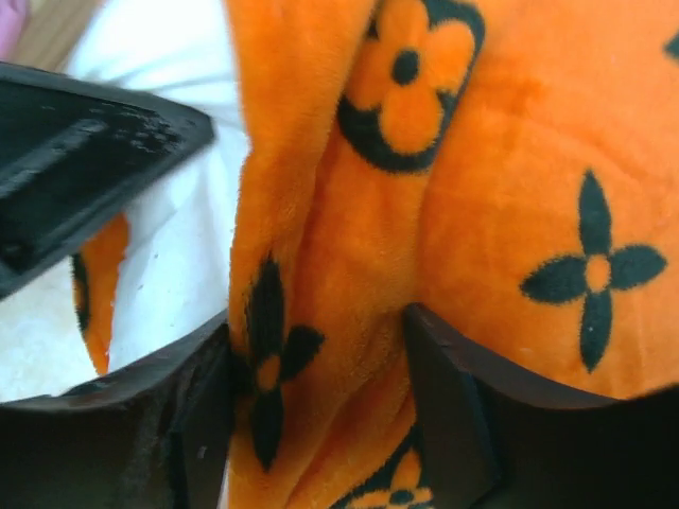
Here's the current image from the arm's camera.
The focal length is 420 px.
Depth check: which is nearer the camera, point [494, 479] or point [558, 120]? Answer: Point [494, 479]
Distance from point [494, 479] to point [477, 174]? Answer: 99 millimeters
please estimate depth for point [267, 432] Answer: 125 millimeters
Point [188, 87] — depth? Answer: 125 millimeters
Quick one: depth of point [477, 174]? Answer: 142 millimeters
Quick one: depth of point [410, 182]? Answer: 136 millimeters
